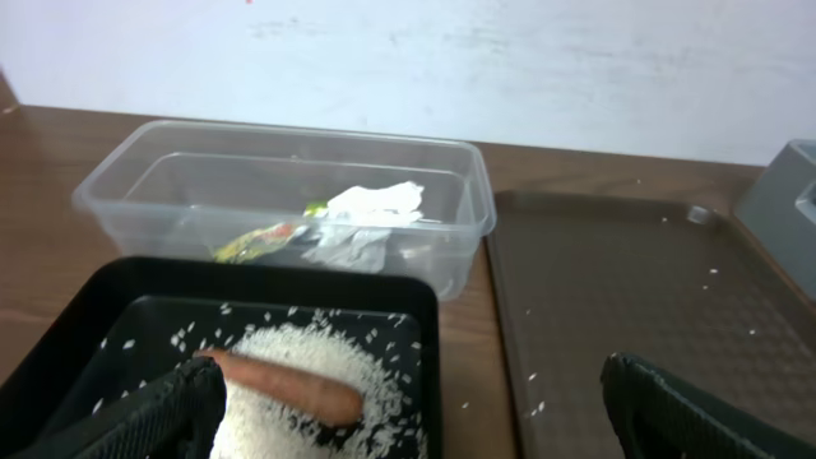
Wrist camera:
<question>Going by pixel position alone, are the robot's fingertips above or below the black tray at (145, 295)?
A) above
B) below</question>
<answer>B)</answer>
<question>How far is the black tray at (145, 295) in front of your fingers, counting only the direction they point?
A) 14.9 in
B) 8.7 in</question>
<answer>B)</answer>
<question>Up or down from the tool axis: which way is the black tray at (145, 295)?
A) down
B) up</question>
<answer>A)</answer>
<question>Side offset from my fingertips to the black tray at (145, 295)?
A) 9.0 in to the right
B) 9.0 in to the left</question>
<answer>B)</answer>
